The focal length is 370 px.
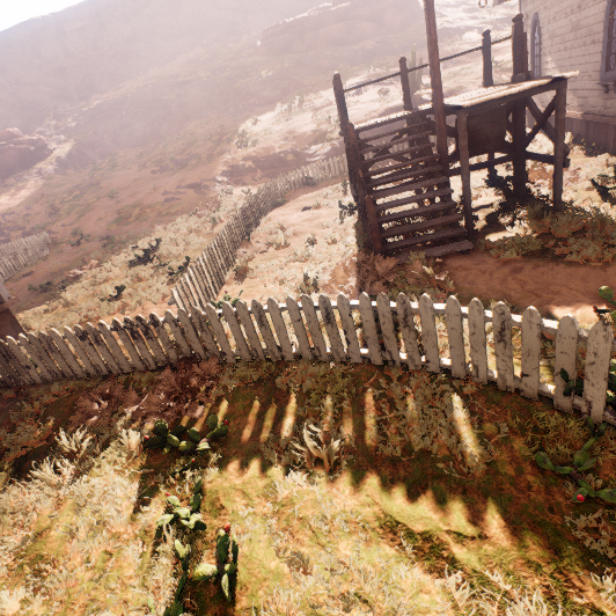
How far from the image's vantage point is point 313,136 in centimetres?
2341

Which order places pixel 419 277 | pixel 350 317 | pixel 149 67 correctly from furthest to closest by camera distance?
pixel 149 67 → pixel 419 277 → pixel 350 317

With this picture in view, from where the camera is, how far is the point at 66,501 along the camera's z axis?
409 cm

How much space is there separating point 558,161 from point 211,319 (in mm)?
6897

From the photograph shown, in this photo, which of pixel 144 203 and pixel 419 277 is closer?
pixel 419 277

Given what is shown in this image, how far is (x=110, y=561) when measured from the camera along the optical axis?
3.25 m

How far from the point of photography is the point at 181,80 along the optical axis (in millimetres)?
42395

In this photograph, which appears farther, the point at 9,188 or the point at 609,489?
the point at 9,188

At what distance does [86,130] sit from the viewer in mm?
41959

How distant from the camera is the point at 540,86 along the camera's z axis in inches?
250

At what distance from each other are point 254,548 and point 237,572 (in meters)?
0.20

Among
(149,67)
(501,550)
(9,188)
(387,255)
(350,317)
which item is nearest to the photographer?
(501,550)

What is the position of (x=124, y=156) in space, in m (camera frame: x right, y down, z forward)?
(-18.33, -15.06, 36.11)

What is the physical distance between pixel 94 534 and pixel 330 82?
36.4m

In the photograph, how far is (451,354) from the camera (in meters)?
4.12

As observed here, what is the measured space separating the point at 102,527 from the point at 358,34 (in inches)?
1855

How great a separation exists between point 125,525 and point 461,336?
3.80 m

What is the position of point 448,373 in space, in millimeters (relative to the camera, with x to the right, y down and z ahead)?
(1632, 761, 4390)

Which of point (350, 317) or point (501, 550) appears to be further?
point (350, 317)

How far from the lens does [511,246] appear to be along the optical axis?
21.6ft

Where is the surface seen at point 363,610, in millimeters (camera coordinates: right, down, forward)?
(367, 2041, 2534)

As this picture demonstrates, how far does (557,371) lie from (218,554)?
129 inches

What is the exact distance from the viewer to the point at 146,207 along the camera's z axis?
919 inches
